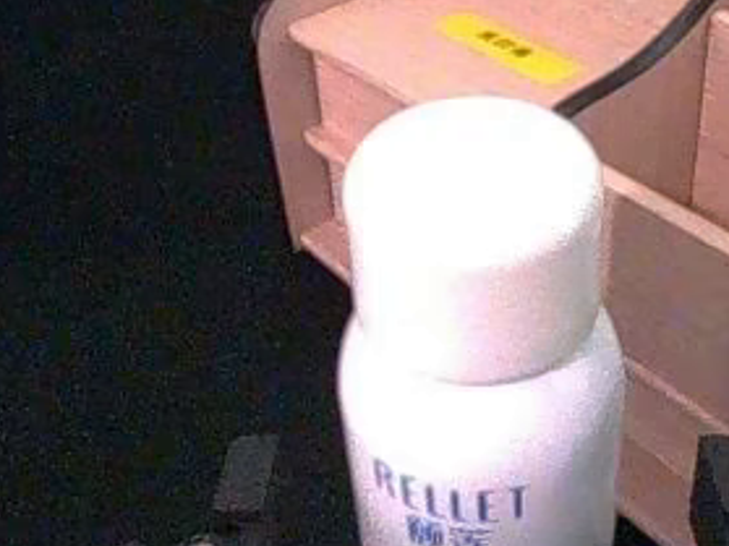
> Could a parallel gripper set to 7 cm close around the cap at column 474, row 205?
yep
> Now find how far the cleanser at column 479, row 380 is from the cap at column 474, row 205. Answer in a sentence.
The distance of the cap at column 474, row 205 from the cleanser at column 479, row 380 is about 2.4 cm.
